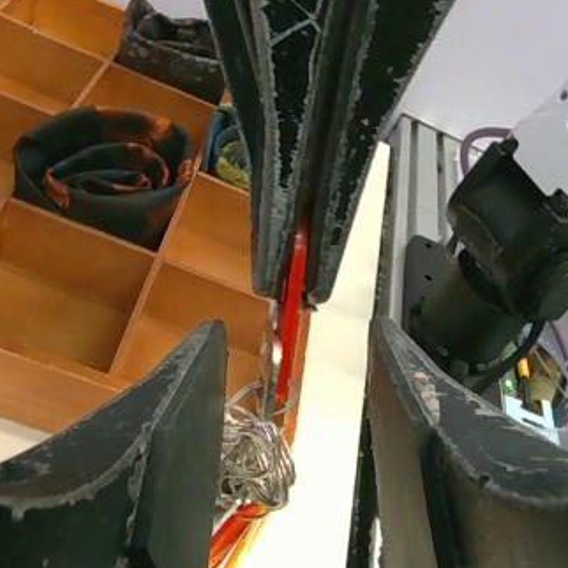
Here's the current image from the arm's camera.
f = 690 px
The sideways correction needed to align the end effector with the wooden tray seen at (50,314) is 131 mm left.
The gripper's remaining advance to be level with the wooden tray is 123 mm.
